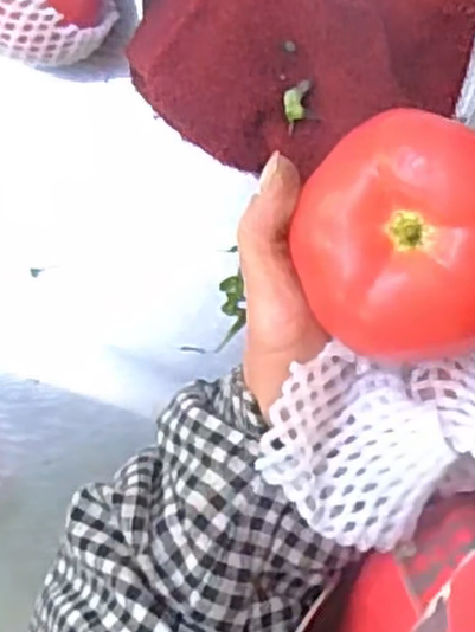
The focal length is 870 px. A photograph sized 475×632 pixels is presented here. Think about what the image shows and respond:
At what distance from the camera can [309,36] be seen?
396 mm

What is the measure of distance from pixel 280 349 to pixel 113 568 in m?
0.10

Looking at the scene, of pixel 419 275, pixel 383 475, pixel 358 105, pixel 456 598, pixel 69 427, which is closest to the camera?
pixel 456 598

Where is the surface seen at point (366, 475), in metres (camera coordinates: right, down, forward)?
(0.043, 0.053, 0.291)

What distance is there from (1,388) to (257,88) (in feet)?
0.74

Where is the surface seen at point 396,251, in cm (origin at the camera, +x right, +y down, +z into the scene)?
(4.8, -1.9, 25.8)

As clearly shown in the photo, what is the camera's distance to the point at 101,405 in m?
0.49

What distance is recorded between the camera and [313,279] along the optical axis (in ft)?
0.90

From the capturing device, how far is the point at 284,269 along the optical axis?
0.930 ft

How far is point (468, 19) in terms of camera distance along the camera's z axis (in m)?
0.43

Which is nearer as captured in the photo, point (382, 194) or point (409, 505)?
point (382, 194)

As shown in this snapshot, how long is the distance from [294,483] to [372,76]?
0.21 metres

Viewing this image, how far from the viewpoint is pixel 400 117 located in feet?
0.86

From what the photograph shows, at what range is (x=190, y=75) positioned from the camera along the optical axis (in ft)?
1.35

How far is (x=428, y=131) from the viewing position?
25.9 cm

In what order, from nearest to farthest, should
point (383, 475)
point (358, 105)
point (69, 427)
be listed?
point (383, 475), point (358, 105), point (69, 427)

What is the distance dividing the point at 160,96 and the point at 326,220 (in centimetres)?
18.6

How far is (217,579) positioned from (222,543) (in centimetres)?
1.1

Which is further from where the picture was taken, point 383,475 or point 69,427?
point 69,427

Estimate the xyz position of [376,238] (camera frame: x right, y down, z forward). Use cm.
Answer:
(4.2, -2.4, 26.2)

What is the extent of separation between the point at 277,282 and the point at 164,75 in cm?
17.6

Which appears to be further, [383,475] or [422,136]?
[383,475]

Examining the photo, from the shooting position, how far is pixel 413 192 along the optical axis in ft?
0.84
